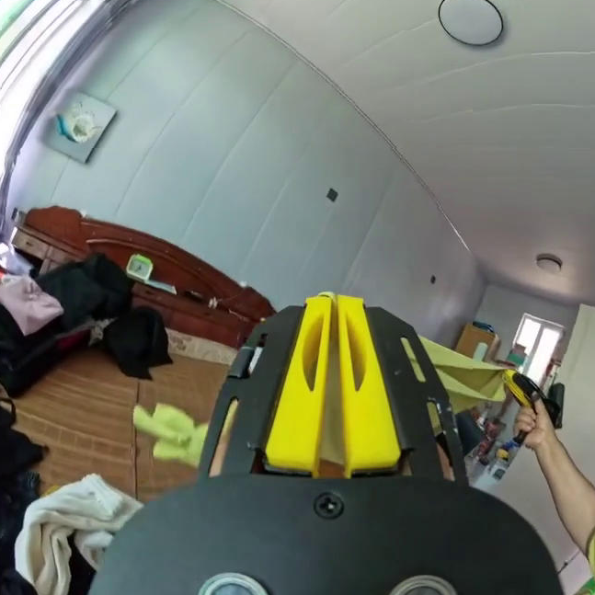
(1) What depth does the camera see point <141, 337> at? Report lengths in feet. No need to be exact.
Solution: 4 feet.
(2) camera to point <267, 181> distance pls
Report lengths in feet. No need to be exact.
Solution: 7 feet.
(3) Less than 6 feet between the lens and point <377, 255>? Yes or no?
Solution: No.
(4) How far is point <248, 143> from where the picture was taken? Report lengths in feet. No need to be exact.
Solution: 6 feet.
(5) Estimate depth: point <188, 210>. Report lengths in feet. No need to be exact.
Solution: 6 feet.
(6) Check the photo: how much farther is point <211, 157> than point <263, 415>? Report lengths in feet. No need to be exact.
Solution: 6 feet.
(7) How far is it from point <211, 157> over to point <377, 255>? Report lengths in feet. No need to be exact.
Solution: 6 feet.
